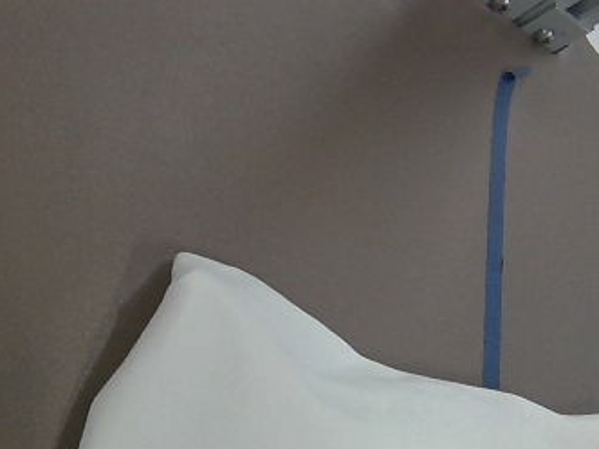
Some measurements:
Question: Which has the lower depth value, the spot at (509, 98) or the spot at (491, 330)?
Answer: The spot at (491, 330)

Question: How far would I have to move to get from the spot at (161, 356) to the spot at (563, 47) in a straight line?
Answer: 293 mm

Question: Check which of the spot at (82, 314) and the spot at (468, 114) is farther from the camera.
Answer: The spot at (468, 114)

Question: What's the camera's distance to the spot at (161, 356)?
Answer: 254 mm

Question: Guess how far the spot at (138, 363) is from the lens.
Answer: 249 mm

Question: Check: the spot at (563, 47) nearer than 990 mm to camera? Return a boolean.
Answer: True

